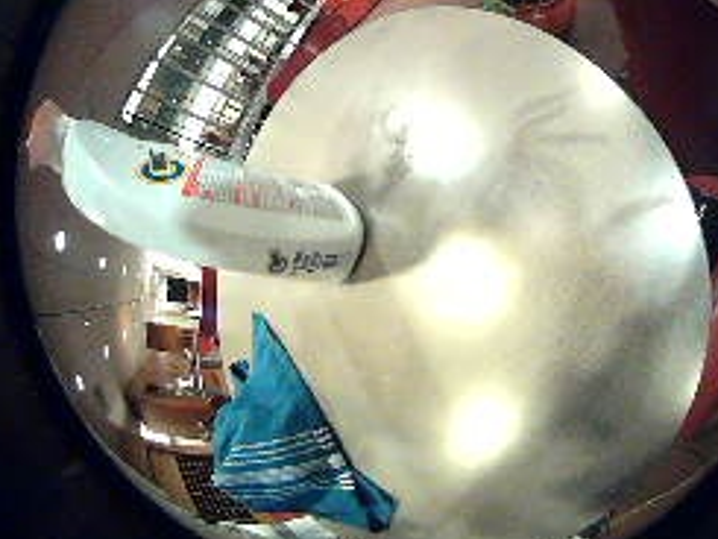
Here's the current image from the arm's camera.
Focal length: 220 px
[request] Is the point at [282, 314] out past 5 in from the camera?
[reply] Yes.
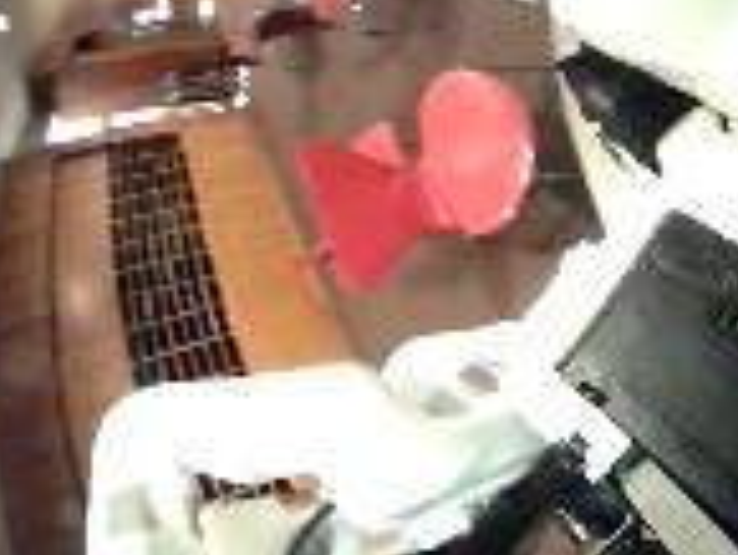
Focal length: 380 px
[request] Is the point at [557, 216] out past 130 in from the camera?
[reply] No.
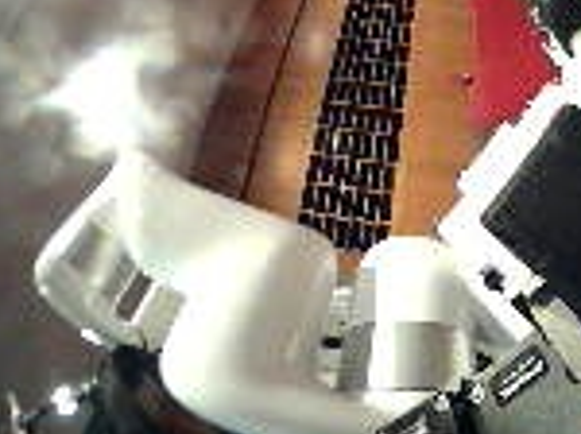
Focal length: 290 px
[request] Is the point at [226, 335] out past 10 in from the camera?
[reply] No.
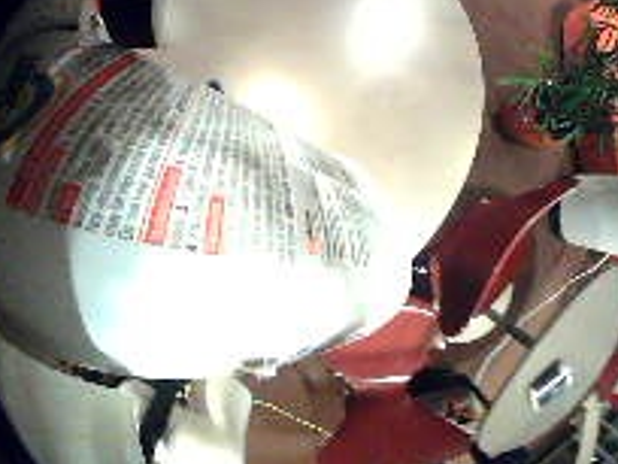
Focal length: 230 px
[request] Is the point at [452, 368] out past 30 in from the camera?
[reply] Yes.
